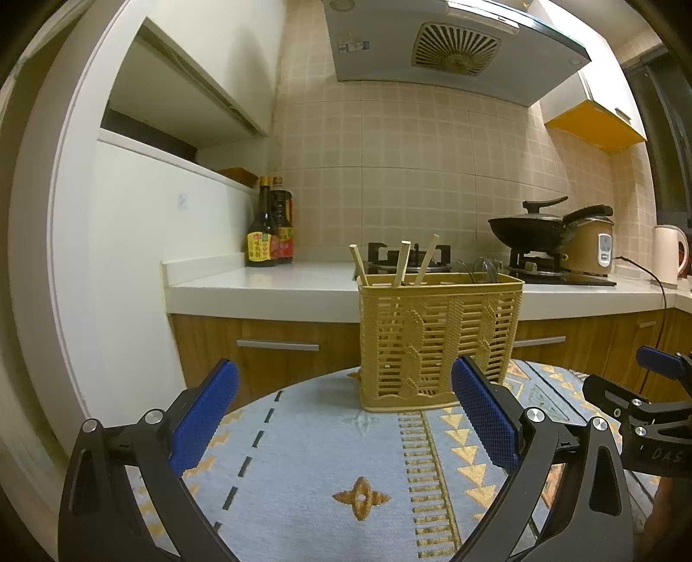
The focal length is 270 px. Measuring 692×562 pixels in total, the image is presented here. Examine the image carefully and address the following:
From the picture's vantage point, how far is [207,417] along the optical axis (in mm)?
76

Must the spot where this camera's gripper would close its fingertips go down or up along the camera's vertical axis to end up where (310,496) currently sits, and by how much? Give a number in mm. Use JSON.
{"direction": "down", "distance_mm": 130}

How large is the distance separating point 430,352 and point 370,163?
835mm

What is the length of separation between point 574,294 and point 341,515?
508mm

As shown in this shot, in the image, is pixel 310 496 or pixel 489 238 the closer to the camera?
pixel 310 496

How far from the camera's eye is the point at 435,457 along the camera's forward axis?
0.195 meters

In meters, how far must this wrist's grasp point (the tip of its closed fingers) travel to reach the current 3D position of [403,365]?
0.151

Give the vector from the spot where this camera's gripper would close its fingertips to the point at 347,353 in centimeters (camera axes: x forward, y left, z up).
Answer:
(28.0, -0.3, -7.0)

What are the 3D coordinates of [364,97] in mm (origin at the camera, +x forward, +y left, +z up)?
(860, -73, 748)

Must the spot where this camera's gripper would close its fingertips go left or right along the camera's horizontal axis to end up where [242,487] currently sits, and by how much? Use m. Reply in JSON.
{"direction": "left", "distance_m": 0.085}

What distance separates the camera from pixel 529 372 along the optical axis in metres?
0.308

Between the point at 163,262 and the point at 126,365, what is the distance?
199 mm

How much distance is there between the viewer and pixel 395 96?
33.51 inches

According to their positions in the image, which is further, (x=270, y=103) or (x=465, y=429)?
(x=270, y=103)

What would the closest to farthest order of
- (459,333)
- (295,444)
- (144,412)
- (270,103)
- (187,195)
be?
(295,444)
(459,333)
(144,412)
(187,195)
(270,103)

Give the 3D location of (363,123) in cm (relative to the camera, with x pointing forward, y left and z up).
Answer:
(88.0, -6.9, 62.3)

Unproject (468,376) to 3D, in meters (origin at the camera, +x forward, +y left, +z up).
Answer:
(0.092, -0.048, -0.035)

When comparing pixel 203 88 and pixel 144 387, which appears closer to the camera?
pixel 144 387

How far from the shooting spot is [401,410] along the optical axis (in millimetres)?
269

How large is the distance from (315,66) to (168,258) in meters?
1.003

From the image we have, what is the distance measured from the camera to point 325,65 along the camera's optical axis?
0.837 m

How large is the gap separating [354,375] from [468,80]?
114.9cm

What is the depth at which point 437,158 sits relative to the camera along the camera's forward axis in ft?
2.911

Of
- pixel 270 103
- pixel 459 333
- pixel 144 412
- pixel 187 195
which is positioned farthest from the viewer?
pixel 270 103

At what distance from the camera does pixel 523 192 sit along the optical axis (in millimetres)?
879

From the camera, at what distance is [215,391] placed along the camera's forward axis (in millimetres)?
85

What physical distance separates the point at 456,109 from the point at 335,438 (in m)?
1.160
